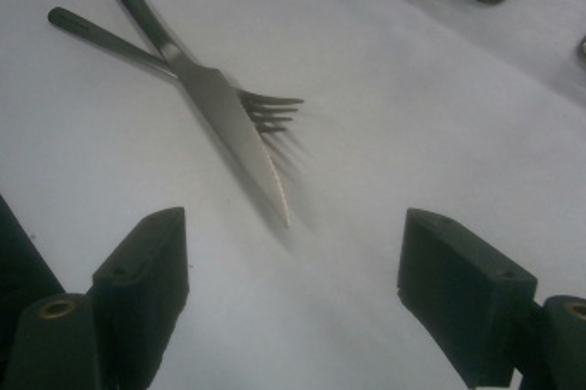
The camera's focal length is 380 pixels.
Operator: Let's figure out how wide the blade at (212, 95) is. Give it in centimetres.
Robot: about 1.6cm
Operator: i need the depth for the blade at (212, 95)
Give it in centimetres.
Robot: about 19.6cm
